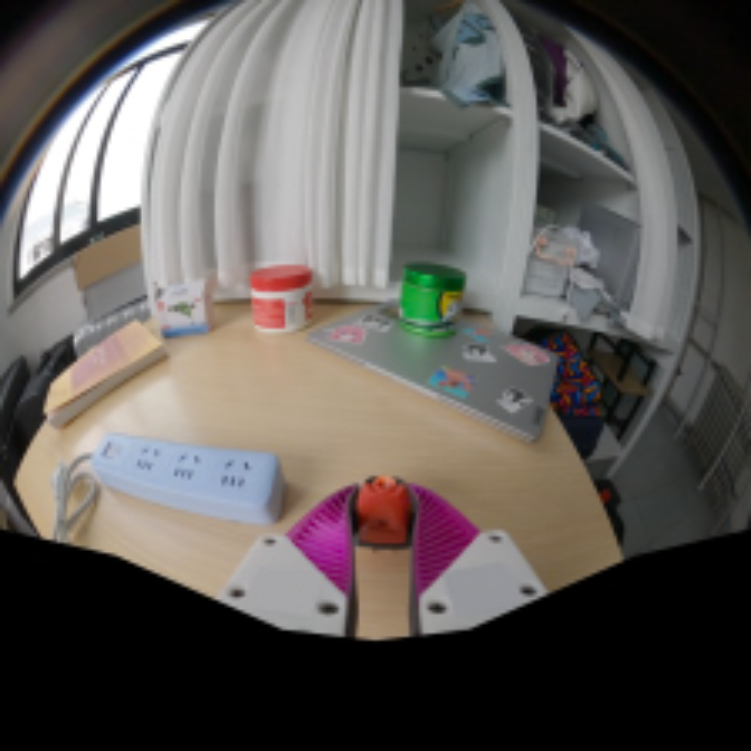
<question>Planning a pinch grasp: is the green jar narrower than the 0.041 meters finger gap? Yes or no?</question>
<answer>No</answer>
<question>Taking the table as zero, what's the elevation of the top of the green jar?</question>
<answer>0.101 meters</answer>
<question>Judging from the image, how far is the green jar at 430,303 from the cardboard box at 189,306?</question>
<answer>0.377 meters</answer>
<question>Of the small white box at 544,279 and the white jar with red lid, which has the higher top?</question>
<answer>The small white box</answer>
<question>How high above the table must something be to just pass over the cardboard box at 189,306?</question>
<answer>0.078 meters</answer>
